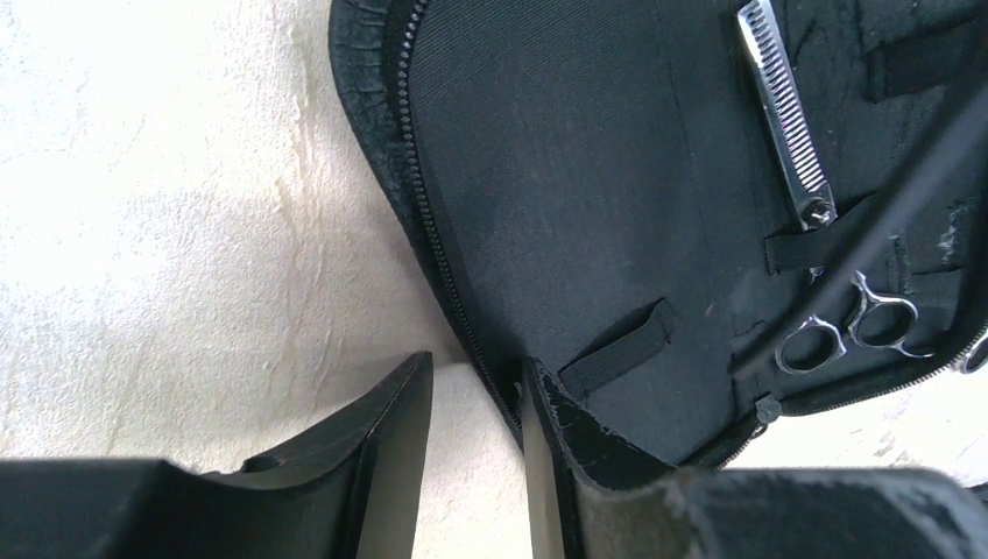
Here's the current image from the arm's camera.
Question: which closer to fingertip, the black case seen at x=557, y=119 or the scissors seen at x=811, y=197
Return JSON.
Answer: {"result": "black case"}

